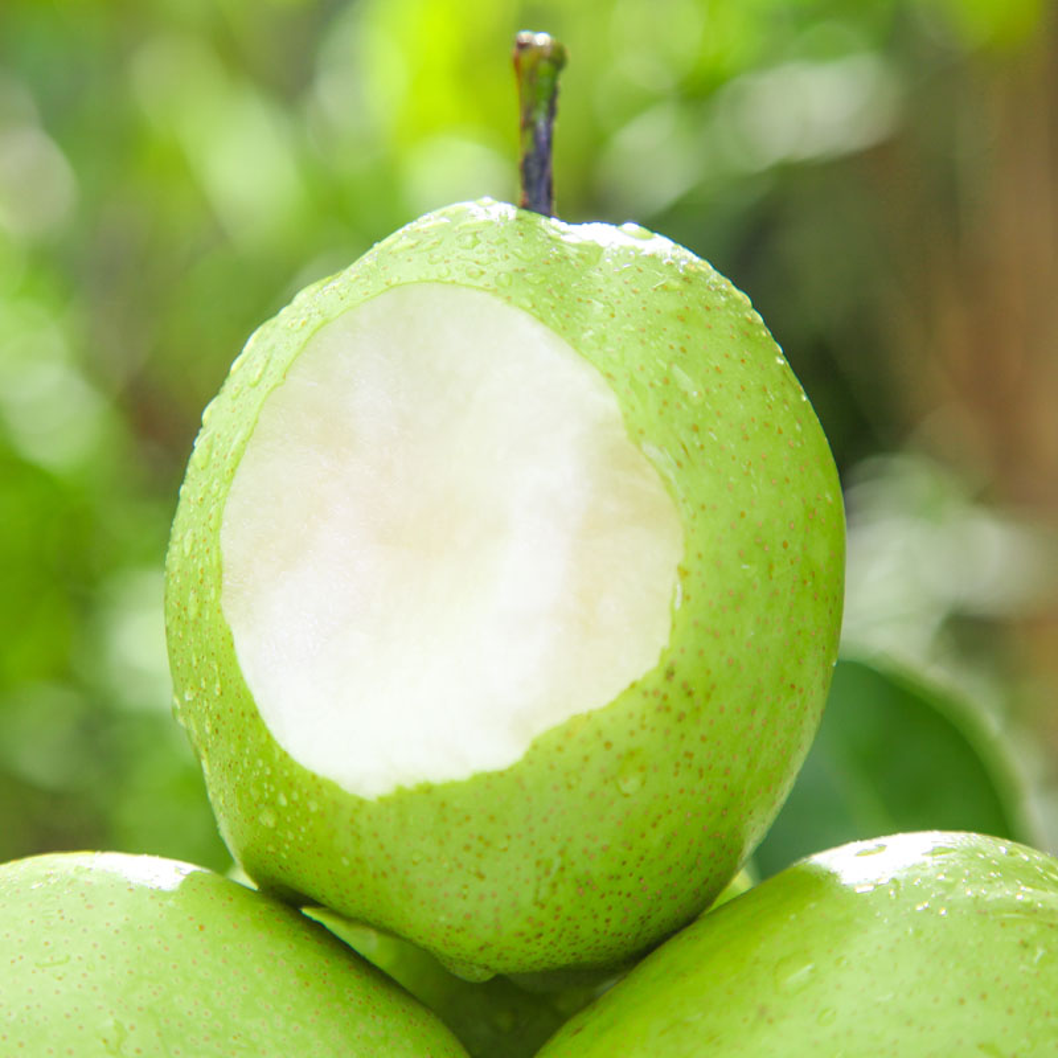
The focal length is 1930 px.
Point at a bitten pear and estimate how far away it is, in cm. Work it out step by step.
Location: (505, 587)
Endpoints: (463, 974), (548, 217)
Size in the image = √((548 - 463)² + (974 - 217)²) = 762 px
True size ≈ 7.6 cm
Depth = focal length · true size / size in the image = 1930 · 7.6 / 762 = 19.2 cm
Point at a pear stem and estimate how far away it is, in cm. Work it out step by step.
Location: (537, 115)
Endpoints: (537, 33), (537, 212)
Size in the image = 212 - 33 = 179 px
True size ≈ 2.1 cm
Depth = focal length · true size / size in the image = 1930 · 2.1 / 179 = 22.6 cm
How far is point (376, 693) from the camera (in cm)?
19.2
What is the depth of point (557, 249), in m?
0.200
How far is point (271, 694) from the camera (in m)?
0.193
